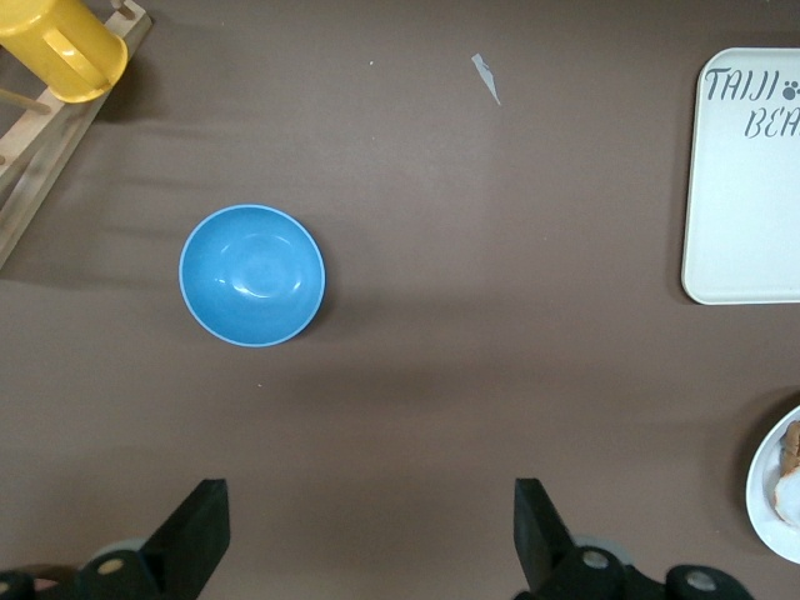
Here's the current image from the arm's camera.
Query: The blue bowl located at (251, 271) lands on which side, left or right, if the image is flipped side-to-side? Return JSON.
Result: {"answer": "right"}
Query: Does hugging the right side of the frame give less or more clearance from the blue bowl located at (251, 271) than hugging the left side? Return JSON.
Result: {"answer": "more"}
